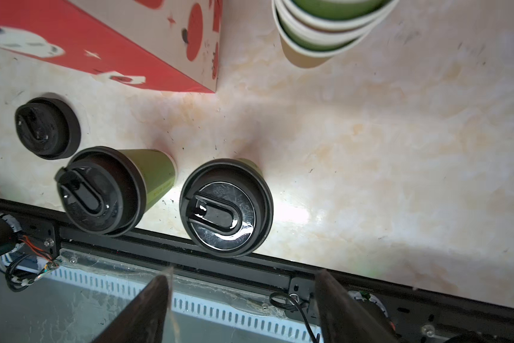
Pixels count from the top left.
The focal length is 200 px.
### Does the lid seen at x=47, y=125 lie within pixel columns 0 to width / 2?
Yes.

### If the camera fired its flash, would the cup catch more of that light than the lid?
Yes.

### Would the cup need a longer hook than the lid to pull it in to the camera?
No.

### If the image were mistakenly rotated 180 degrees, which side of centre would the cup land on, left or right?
Right.

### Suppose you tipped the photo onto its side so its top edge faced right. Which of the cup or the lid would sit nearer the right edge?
The lid.

